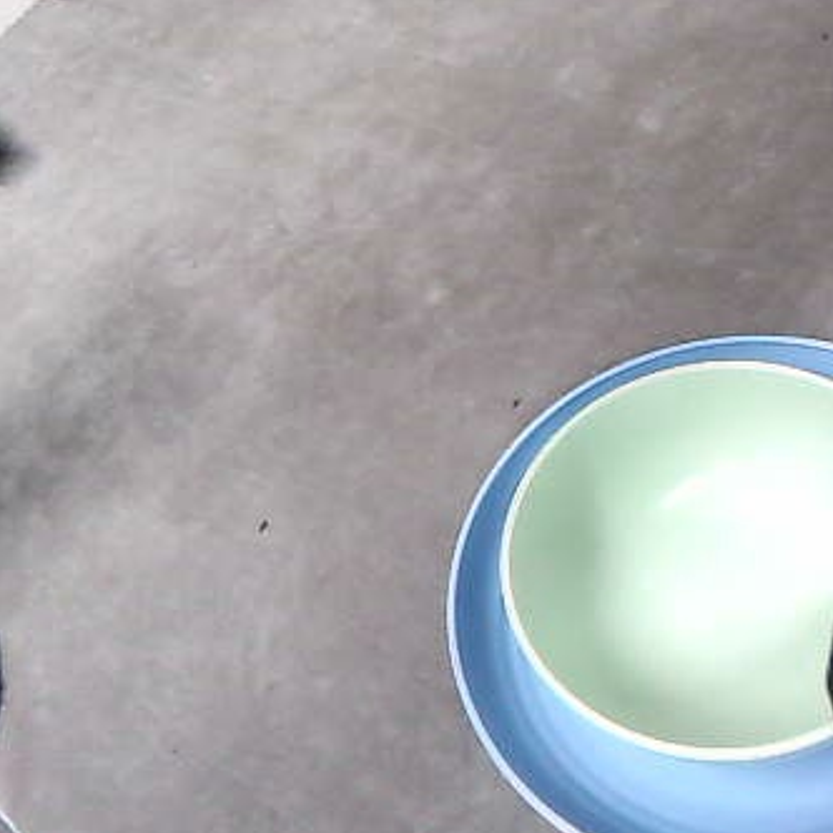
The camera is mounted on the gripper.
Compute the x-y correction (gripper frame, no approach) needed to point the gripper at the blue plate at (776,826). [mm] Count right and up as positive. (110, -180)
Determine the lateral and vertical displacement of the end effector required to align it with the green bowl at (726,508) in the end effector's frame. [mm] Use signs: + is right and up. (115, -121)
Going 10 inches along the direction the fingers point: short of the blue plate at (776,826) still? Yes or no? No.
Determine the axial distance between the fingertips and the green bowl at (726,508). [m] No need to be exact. 0.27
